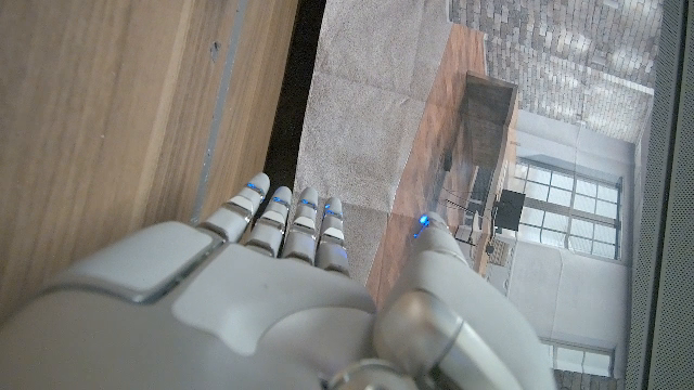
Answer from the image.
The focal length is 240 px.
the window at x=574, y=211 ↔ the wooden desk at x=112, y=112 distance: 74.9 centimetres
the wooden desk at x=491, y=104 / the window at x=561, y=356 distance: 52.2 centimetres
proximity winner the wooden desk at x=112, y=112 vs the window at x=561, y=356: The wooden desk
